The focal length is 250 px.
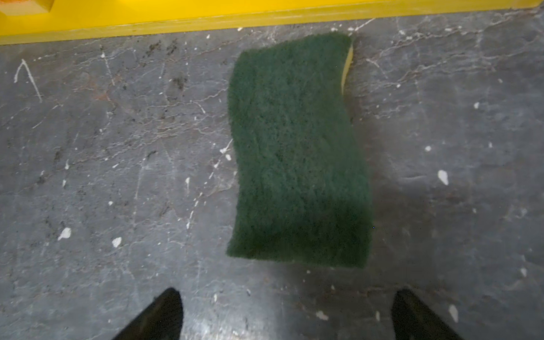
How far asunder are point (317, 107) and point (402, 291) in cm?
8.3

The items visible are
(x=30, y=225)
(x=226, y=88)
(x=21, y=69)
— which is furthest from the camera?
(x=21, y=69)

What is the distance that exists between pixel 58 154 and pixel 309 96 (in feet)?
0.723

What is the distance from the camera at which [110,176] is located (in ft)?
0.642

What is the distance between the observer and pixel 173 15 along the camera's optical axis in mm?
188

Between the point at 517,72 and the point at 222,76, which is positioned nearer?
the point at 517,72

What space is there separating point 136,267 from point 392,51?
20.3 cm

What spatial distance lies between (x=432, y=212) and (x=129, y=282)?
0.606 feet

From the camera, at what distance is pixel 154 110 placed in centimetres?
19.3

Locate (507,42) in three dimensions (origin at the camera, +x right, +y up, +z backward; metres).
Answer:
(0.121, 0.062, -0.117)

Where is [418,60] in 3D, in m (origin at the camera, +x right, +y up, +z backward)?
(0.082, 0.057, -0.131)

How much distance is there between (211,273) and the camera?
0.153 m

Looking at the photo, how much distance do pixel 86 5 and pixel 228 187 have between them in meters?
0.216

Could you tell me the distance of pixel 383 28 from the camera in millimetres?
142

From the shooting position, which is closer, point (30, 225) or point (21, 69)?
point (30, 225)

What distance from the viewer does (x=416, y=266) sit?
0.116m

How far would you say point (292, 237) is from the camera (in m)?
0.117

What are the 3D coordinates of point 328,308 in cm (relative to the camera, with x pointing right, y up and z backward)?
(2.9, -6.5, -12.7)

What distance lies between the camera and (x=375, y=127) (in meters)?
0.134

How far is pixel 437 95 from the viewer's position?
0.125 metres

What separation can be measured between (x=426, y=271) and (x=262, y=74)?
126 millimetres

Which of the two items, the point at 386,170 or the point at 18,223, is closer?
the point at 386,170

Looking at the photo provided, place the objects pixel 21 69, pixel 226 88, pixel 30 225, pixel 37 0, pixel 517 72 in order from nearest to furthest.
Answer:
pixel 517 72, pixel 226 88, pixel 30 225, pixel 37 0, pixel 21 69
